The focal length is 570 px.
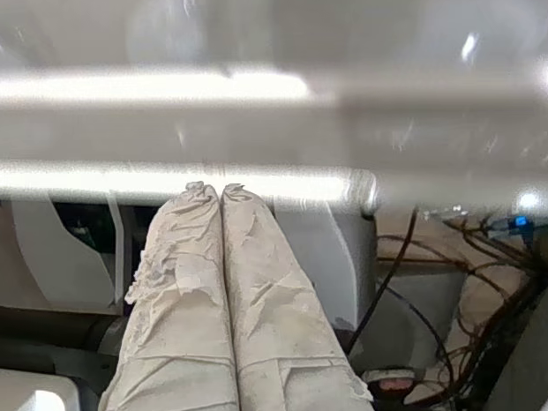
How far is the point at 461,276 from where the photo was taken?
112.2 centimetres

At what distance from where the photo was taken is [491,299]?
1.152 meters

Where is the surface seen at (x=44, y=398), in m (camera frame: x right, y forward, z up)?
(-0.144, 0.331, -0.122)

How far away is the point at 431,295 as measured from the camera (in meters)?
1.150

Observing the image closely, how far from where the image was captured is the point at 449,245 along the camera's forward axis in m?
1.088

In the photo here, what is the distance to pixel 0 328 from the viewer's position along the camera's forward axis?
0.415 meters

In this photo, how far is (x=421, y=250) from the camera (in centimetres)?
110.3

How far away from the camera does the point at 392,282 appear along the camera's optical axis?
1.134 metres

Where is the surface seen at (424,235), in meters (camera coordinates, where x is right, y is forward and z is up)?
(0.261, 1.075, -0.055)

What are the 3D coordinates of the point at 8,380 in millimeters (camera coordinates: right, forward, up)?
(-172, 336, -114)

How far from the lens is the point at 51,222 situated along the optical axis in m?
0.866

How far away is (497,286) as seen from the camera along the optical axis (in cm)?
113.0
